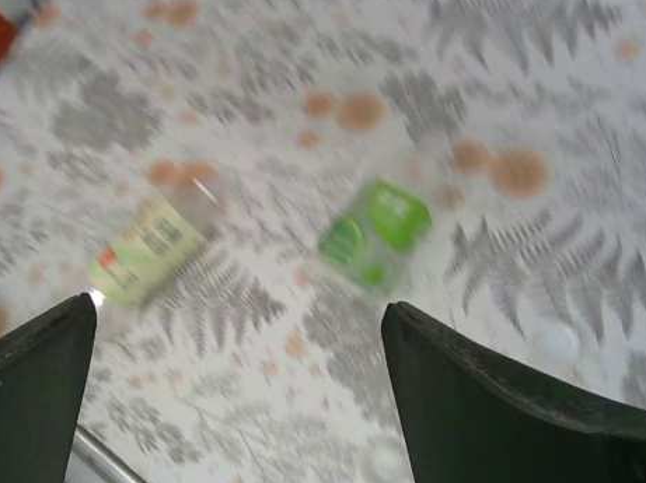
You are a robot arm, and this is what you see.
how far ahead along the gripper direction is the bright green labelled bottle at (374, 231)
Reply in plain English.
Estimated 7.3 inches.

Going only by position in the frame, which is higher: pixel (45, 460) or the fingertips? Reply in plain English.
In the frame, the fingertips appear higher than pixel (45, 460).

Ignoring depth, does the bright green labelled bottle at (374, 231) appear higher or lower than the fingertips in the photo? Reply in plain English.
The bright green labelled bottle at (374, 231) is higher in the photo.

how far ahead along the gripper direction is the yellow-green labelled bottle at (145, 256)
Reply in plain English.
Estimated 8.6 inches.

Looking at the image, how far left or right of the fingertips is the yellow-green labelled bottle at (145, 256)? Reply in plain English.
Probably 3.4 inches left.

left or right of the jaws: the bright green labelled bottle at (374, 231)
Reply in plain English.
Looks like right.

